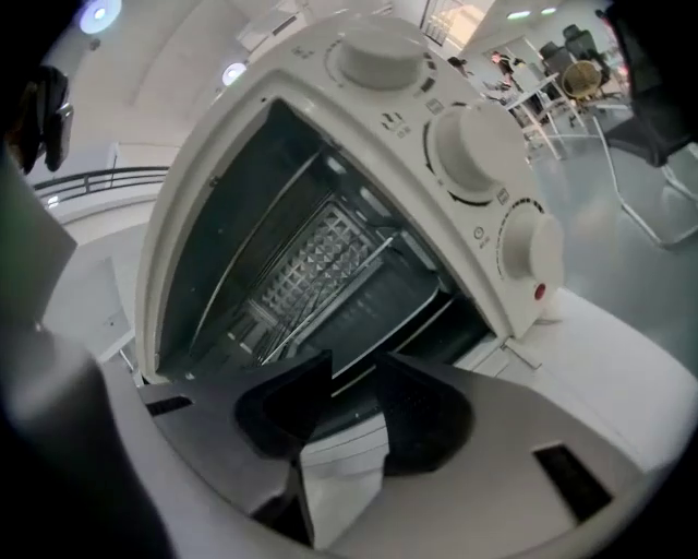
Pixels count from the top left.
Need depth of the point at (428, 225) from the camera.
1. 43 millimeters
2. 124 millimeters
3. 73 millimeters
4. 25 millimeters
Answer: 3
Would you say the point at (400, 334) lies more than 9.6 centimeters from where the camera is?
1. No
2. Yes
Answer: 2
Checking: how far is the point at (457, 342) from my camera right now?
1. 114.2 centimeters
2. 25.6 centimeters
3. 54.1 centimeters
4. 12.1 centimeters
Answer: 4
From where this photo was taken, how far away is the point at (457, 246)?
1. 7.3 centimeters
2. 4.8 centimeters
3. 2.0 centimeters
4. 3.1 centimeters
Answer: 1
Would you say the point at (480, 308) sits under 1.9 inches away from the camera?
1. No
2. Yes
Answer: 1
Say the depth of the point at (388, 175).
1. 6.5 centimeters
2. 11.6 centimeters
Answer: 1
